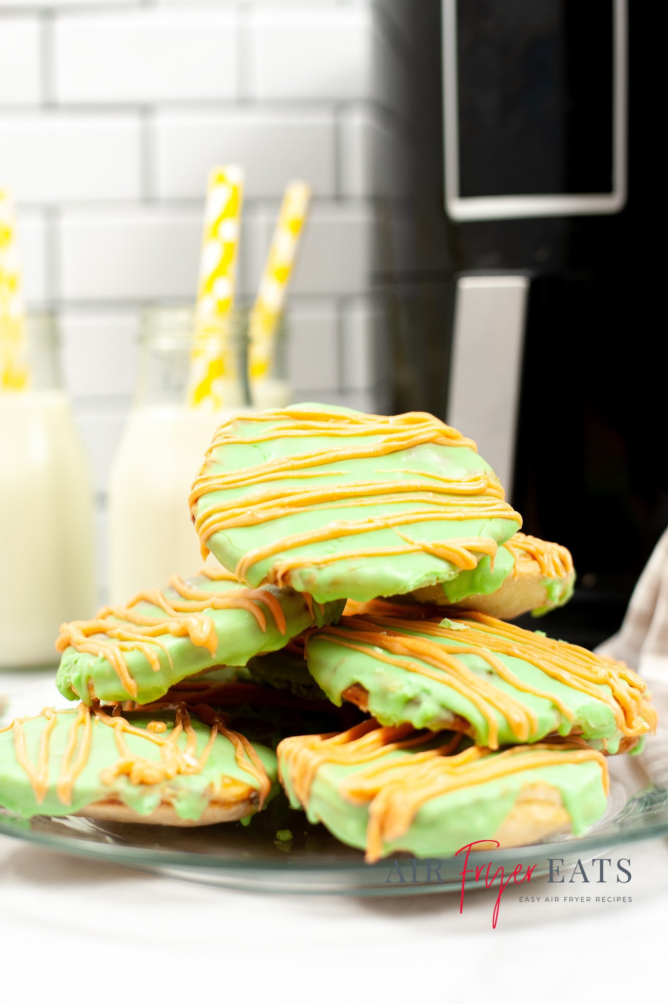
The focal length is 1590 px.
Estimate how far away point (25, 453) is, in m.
0.560
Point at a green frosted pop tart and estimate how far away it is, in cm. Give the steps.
Location: (478, 679)
Endpoints: (306, 645), (655, 712)
Size in pixels = sqrt((655 - 306)^2 + (712 - 645)^2) = 355 px
Real size: about 8.7 cm
Distance from the camera = focal length * real size / size in pixels = 1590 * 8.7 / 355 = 39.0 cm
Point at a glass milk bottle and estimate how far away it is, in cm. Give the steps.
Location: (165, 453)
Endpoints: (125, 601), (191, 312)
Size in pixels = sqrt((191 - 125)^2 + (601 - 312)^2) = 296 px
Real size: about 10.2 cm
Distance from the camera = focal length * real size / size in pixels = 1590 * 10.2 / 296 = 54.8 cm
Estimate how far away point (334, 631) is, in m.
0.401
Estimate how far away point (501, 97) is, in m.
0.537
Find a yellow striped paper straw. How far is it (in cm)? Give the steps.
Location: (217, 293)
Endpoints: (210, 408), (225, 166)
Size in pixels = sqrt((225 - 210)^2 + (408 - 166)^2) = 242 px
Real size: about 8.4 cm
Distance from the camera = focal length * real size / size in pixels = 1590 * 8.4 / 242 = 55.2 cm
